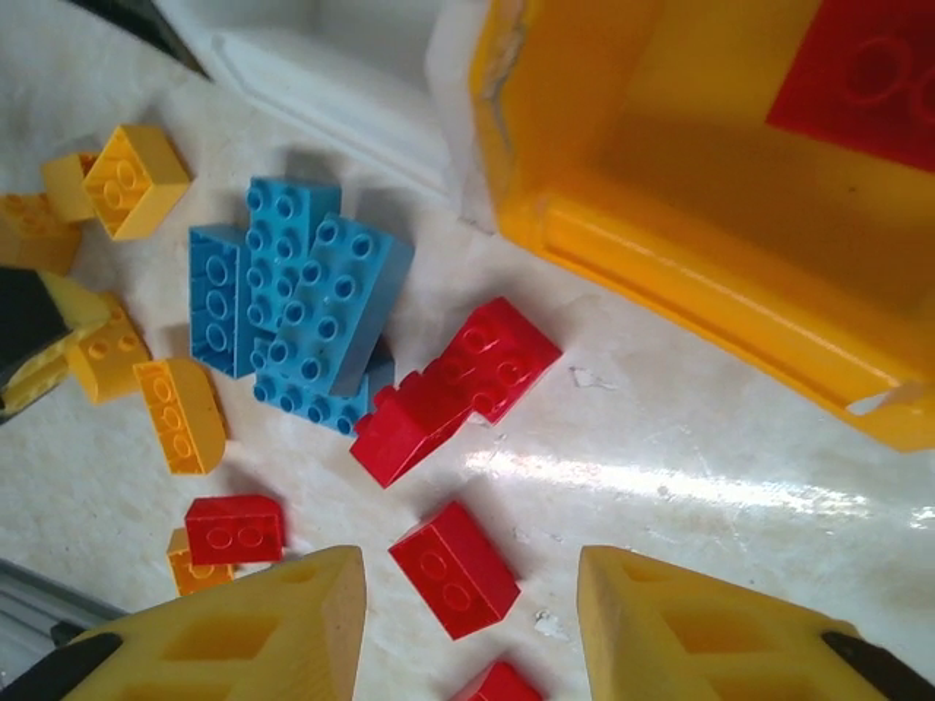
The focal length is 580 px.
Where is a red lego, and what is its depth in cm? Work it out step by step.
Position in the image: (446, 555)
Edge pixels: (422, 524), (494, 621)
Span in the image = √((494 - 422)² + (621 - 524)²) = 121 px
Real span ≈ 4.9 cm
Depth = focal length × real span / span in the image = 580 × 4.9 / 121 = 23.5 cm
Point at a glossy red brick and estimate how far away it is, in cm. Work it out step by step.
Position in the image: (238, 529)
Edge pixels: (187, 532), (284, 526)
Span in the image = √((284 - 187)² + (532 - 526)²) = 97 px
Real span ≈ 5.0 cm
Depth = focal length × real span / span in the image = 580 × 5.0 / 97 = 29.9 cm
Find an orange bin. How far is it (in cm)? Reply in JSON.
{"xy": [637, 167], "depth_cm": 17.2}
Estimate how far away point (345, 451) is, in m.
0.276
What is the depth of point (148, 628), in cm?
6.5
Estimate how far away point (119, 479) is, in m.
0.393
